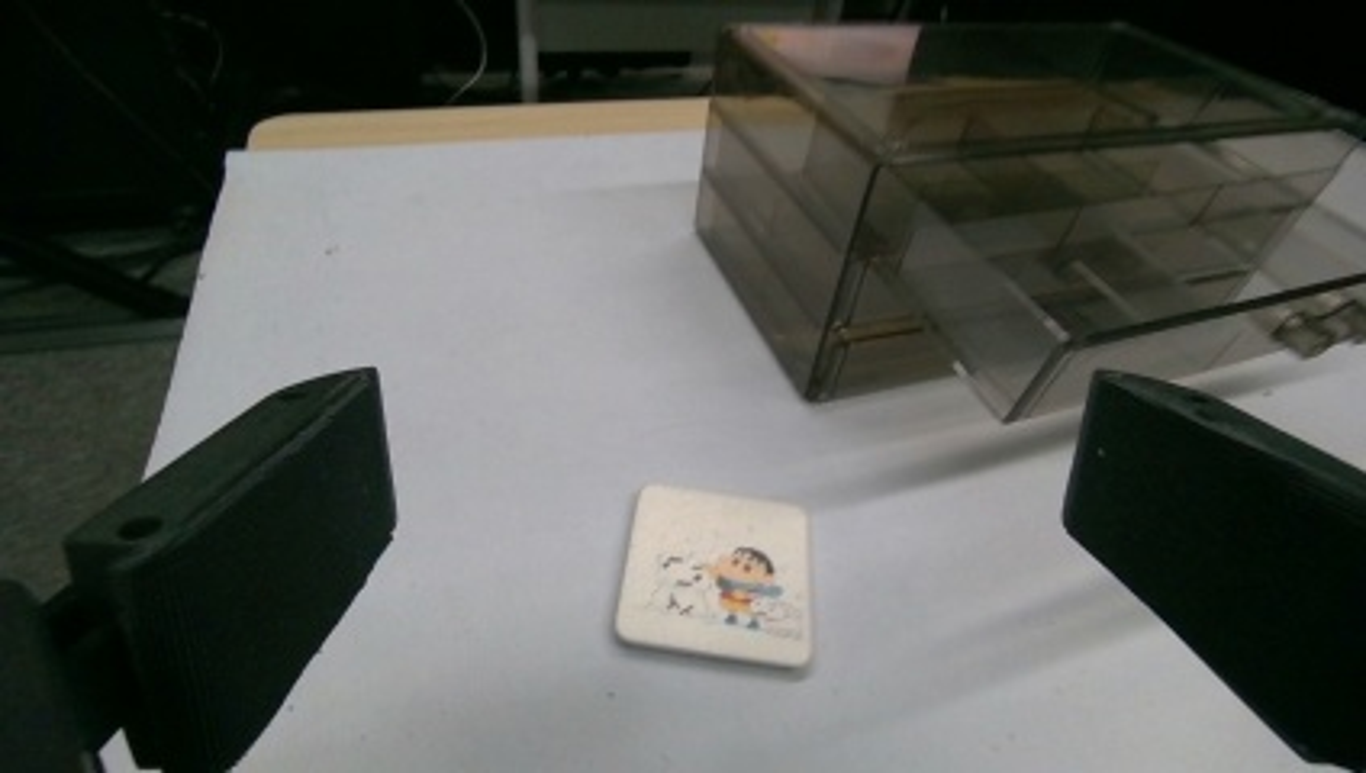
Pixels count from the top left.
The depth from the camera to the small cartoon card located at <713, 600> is 21.3 centimeters.
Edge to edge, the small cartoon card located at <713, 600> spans 5.8 centimeters.
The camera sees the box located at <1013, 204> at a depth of 23.9 centimeters.
